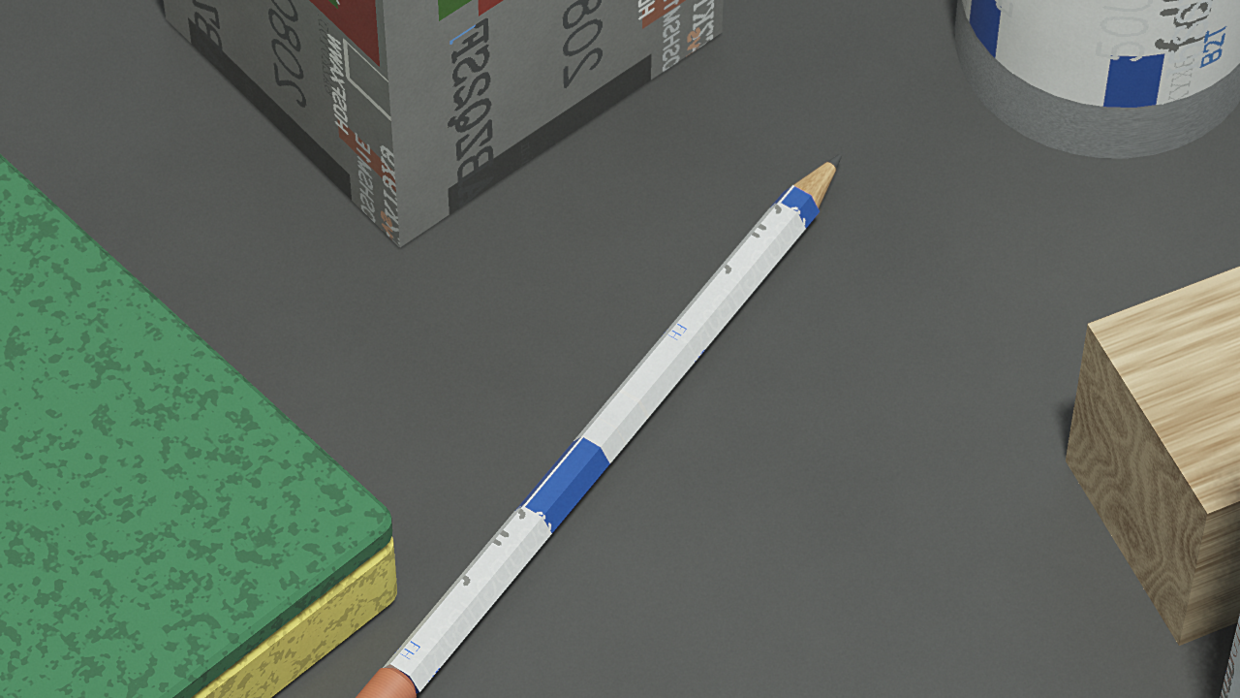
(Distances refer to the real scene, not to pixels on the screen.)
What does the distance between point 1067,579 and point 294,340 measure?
0.14 m

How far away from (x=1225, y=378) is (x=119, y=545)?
0.18 metres

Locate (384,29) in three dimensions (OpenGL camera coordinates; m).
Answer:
(-0.039, 0.053, -0.693)

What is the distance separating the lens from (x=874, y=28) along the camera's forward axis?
2.536ft

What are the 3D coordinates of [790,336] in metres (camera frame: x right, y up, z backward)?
(0.030, 0.002, -0.732)

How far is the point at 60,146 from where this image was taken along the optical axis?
757 mm

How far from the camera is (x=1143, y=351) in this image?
681 mm

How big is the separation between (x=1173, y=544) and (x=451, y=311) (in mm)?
138

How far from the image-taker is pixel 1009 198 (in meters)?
0.75

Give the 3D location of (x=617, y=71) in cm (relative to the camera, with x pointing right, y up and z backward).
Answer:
(0.0, 5.1, -75.4)

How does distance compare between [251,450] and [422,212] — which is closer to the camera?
[251,450]

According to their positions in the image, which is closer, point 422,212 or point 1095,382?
point 1095,382

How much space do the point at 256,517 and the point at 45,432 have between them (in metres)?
0.04

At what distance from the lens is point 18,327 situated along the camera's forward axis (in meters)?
0.70

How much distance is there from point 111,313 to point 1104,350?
16.8 centimetres

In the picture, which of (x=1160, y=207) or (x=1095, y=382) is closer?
(x=1095, y=382)

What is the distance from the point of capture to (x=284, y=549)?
67.7cm

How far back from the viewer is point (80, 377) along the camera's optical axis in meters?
0.70

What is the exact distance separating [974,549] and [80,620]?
0.15 metres

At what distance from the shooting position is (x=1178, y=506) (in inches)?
26.51

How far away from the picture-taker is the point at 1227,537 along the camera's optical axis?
0.67m
